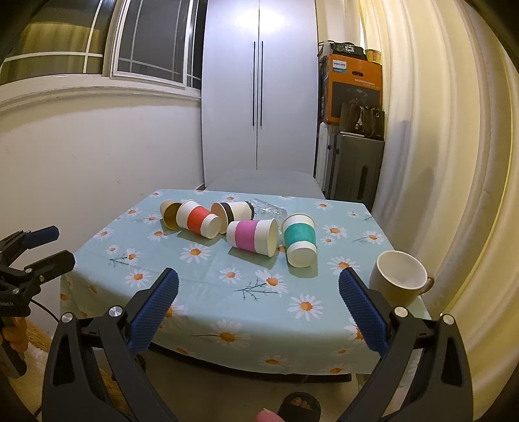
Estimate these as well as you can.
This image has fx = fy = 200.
deeper object, the teal-banded cup at 298,227 vs the tall white wardrobe at 260,78 = tall white wardrobe
the teal-banded cup at 298,227 width (centimetres) = 6
